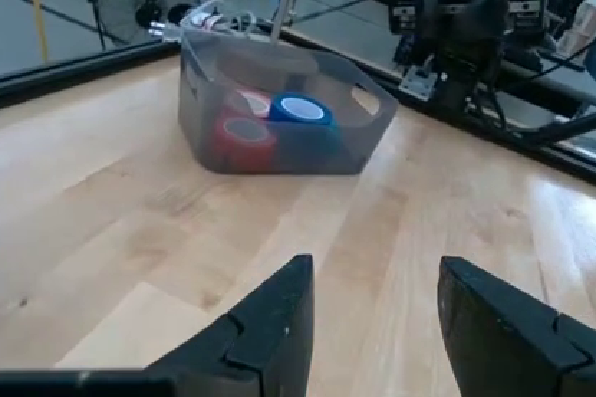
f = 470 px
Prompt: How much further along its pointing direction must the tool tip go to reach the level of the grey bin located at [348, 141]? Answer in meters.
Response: 0.348

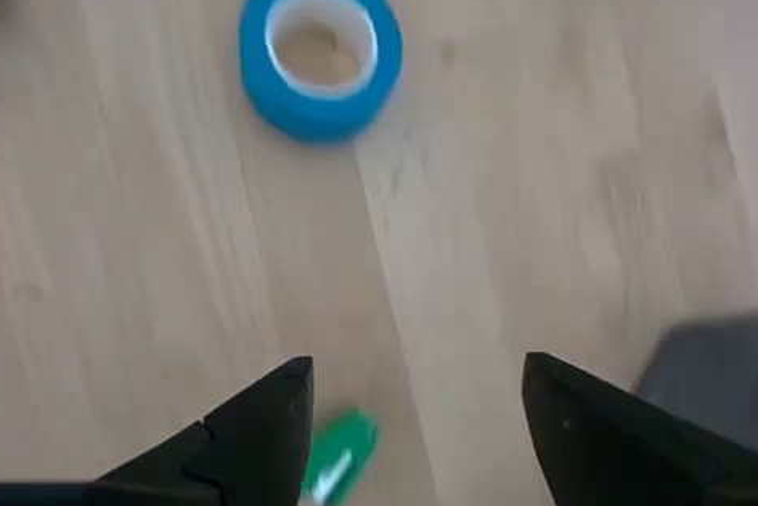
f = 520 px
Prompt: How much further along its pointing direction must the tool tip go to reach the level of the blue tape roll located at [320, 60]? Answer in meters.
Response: 0.141

